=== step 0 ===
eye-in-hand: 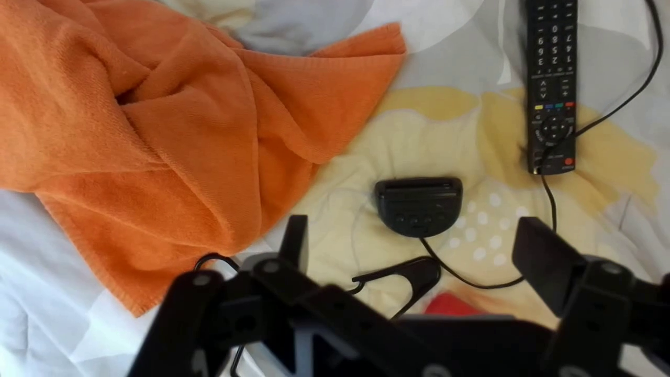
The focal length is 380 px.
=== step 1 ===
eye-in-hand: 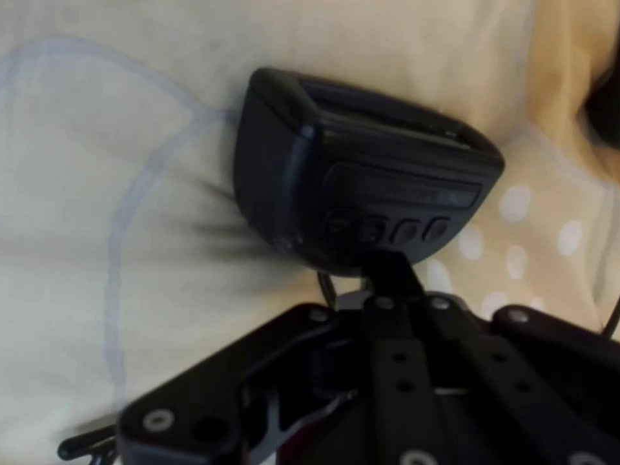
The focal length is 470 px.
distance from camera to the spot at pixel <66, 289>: 135 millimeters
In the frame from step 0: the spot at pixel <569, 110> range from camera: 416 millimeters
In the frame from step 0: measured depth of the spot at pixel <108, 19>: 372 millimeters
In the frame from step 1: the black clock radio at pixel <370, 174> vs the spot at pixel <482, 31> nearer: the black clock radio at pixel <370, 174>
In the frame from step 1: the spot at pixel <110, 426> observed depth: 148 millimeters
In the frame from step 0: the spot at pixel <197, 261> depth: 479 millimeters
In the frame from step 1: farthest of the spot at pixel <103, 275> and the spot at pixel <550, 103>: the spot at pixel <550, 103>
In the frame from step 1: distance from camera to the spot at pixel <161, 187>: 142 millimeters
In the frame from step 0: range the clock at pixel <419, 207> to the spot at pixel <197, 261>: 279 millimeters
